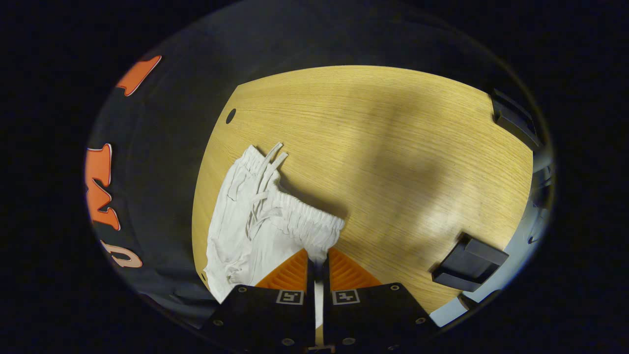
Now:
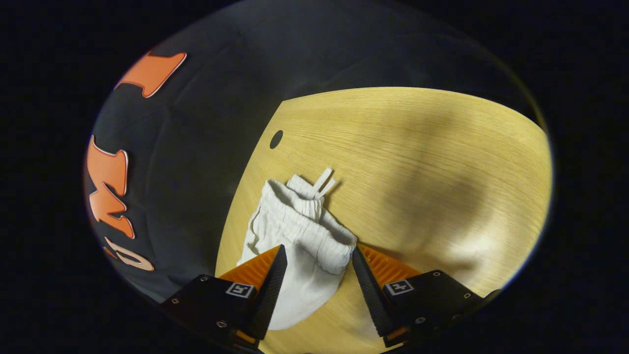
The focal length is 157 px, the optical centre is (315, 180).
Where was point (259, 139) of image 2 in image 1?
[218, 118]
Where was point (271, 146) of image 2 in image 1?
[227, 122]
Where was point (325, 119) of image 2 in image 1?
[277, 92]
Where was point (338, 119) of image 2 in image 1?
[289, 91]
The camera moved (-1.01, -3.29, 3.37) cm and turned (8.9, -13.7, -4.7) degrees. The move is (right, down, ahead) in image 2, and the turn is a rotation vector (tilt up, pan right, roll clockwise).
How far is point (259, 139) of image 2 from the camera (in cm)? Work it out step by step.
In image 1: (218, 118)
Lens distortion: too large to triangulate
Depth by eye ≈ 45.6 cm
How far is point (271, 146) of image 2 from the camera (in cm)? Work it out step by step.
In image 1: (227, 122)
Lens distortion: too large to triangulate
Depth by eye ≈ 38.0 cm
